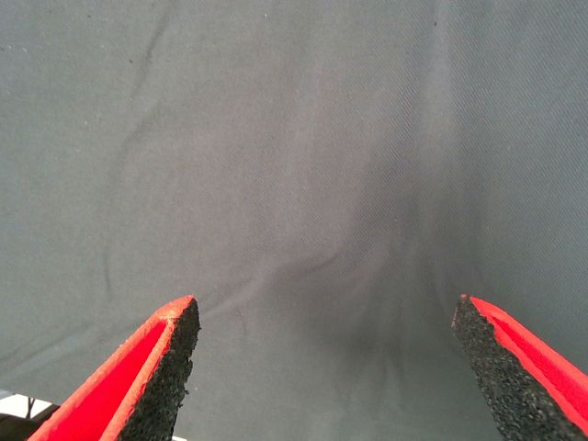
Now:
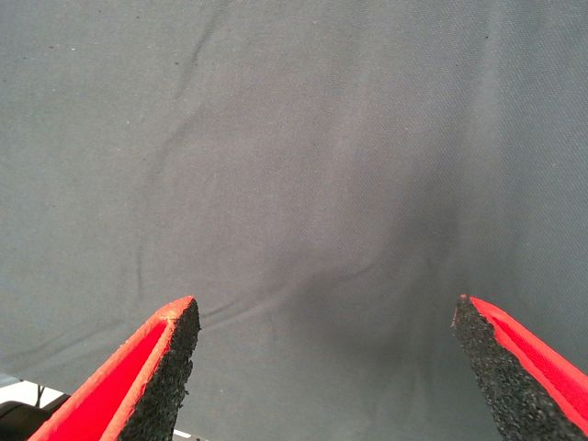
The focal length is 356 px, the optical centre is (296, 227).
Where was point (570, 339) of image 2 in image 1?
[534, 319]
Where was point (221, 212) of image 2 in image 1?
[184, 209]
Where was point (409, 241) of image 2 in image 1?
[371, 229]
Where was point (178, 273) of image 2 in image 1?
[145, 272]
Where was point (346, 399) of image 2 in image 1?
[320, 390]
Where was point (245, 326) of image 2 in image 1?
[215, 322]
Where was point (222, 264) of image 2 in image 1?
[189, 261]
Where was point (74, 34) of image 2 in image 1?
[25, 35]
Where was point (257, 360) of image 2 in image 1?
[229, 356]
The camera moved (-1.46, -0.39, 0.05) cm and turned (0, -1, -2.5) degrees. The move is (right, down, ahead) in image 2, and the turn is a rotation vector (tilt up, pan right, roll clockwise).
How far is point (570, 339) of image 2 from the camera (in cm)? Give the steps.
In image 1: (534, 319)
Lens distortion: small
Without the rotation = (534, 319) rotated by (0, 1, 2.5) degrees = (539, 331)
Parallax in x = 539 - 570 = -31 px
Pixels from centre = 539 - 296 = 243 px
Depth = (focal length * move right - pixels from centre * move ahead) / parallax = (356 * (-1.46) - 243 * 0.05) / (-31) = (-519.76 - 12.15) / (-31) = -531.91 / (-31) = 17.2 cm
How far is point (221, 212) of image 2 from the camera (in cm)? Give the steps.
In image 1: (184, 209)
Lens distortion: small
Without the rotation = (184, 209) rotated by (0, 1, 2.5) degrees = (192, 204)
Parallax in x = 192 - 221 = -29 px
Pixels from centre = 192 - 296 = -104 px
Depth = (focal length * move right - pixels from centre * move ahead) / parallax = (356 * (-1.46) - (-104) * 0.05) / (-29) = (-519.76 - (-5.2)) / (-29) = -514.56 / (-29) = 17.7 cm
